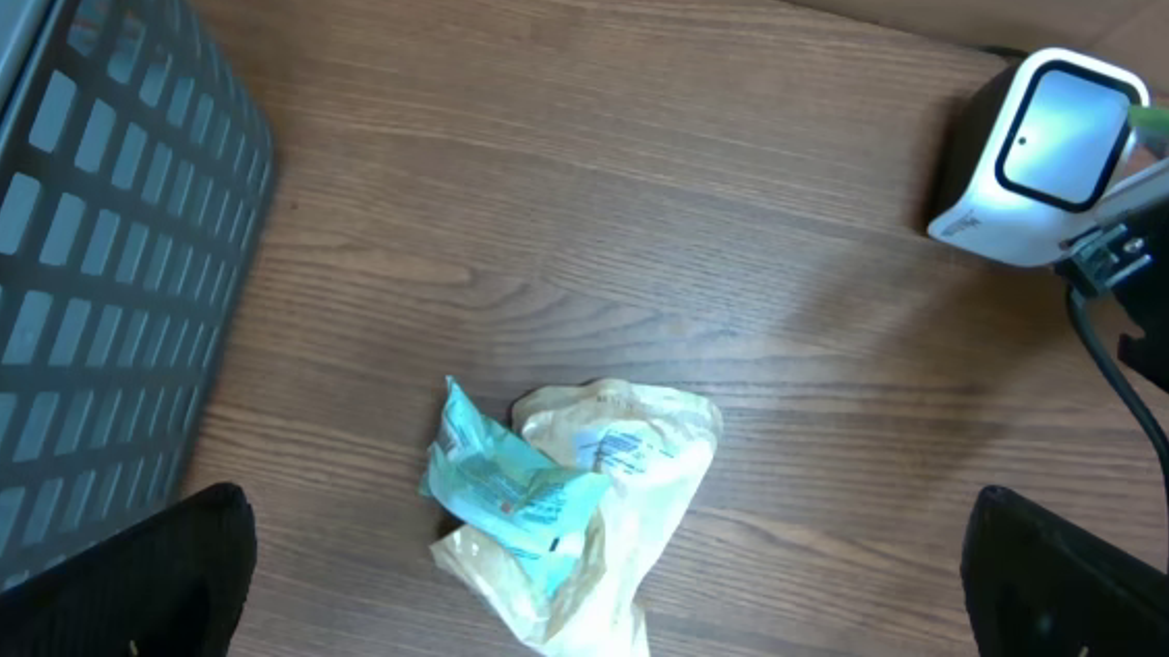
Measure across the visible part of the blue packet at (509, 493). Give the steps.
Actual size ≈ 10.3 cm
Edges: (433, 444), (583, 540)
Size in the image = √((583 − 433)² + (540 − 444)²) = 178 px
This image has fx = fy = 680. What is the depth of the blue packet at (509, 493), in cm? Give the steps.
Depth = focal length × actual size ÷ size in the image = 680 × 10.3 ÷ 178 = 39.3 cm
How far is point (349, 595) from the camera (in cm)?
42.5
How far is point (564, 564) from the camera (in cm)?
38.4
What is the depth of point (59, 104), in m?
0.229
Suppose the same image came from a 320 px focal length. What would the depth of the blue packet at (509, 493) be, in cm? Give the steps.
Depth = focal length × actual size ÷ size in the image = 320 × 10.3 ÷ 178 = 18.5 cm
